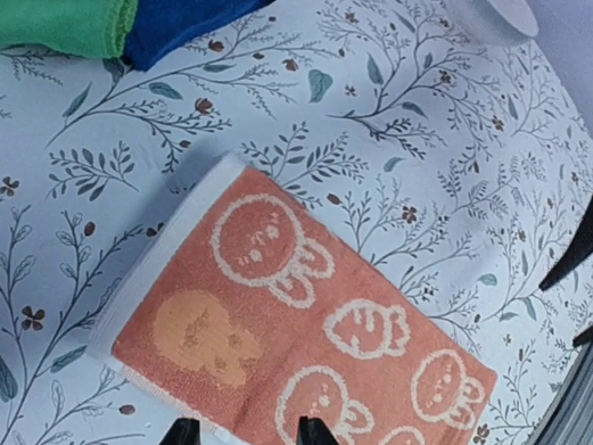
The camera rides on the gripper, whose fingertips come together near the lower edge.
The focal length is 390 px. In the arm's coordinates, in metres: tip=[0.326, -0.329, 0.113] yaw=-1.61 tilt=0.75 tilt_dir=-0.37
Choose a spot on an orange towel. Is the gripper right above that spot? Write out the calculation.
Orange towel: pixel (263, 328)
Going straight down, the gripper lands at: (194, 388)
Offset right in the picture ≈ 0.036 m
Offset up in the picture ≈ 0.031 m
Picture right, in the arm's axes = (cos(yaw), sin(yaw)) = (cos(-1.61), sin(-1.61)) = (-0.039, -0.999)
Picture up, in the arm's axes = (-sin(yaw), cos(yaw)) = (0.999, -0.039)
Move = offset right · picture right + offset up · picture up = 0.036 · (-0.039, -0.999) + 0.031 · (0.999, -0.039) = (0.030, -0.037) m
New position = tip + move = (0.326, -0.329) + (0.030, -0.037) = (0.356, -0.366) m
Distance to move = √(0.030² + (-0.037)²) = 0.048 m
Lined up (within 0.02 m)? 0.048 ≥ 0.02, so no
